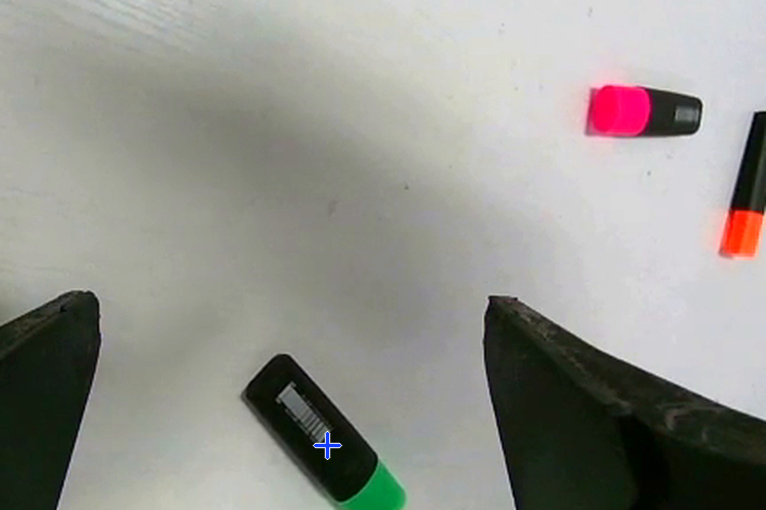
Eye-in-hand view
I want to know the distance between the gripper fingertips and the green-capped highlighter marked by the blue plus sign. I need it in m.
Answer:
roughly 0.156 metres
